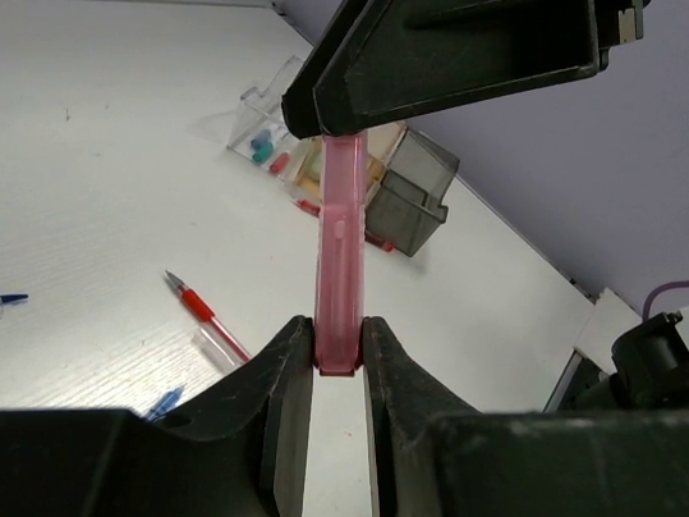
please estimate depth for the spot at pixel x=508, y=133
approx. 750 millimeters
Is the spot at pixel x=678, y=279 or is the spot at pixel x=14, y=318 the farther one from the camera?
the spot at pixel x=678, y=279
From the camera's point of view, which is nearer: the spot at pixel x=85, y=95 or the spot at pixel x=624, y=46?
the spot at pixel x=85, y=95
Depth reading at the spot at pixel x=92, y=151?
approx. 452 millimeters
